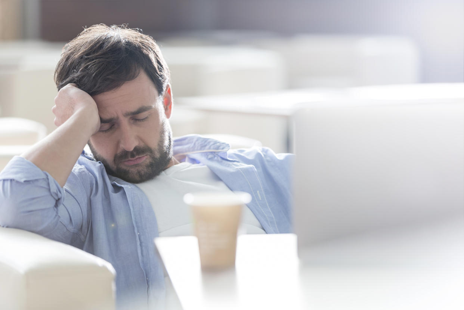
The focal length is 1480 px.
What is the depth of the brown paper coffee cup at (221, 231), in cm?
210.8
